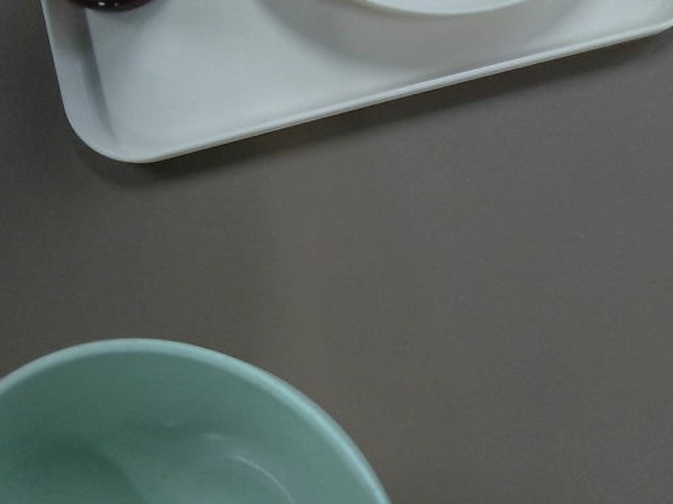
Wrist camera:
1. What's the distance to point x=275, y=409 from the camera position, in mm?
Estimated at 171 mm.
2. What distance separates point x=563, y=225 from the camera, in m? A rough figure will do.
About 0.29 m from the camera.
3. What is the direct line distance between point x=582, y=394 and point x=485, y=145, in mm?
Close to 127 mm.
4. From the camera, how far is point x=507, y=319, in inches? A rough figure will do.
11 in, roughly.
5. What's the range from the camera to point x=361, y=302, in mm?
Depth: 288 mm.
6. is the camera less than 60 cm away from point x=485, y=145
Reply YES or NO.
YES
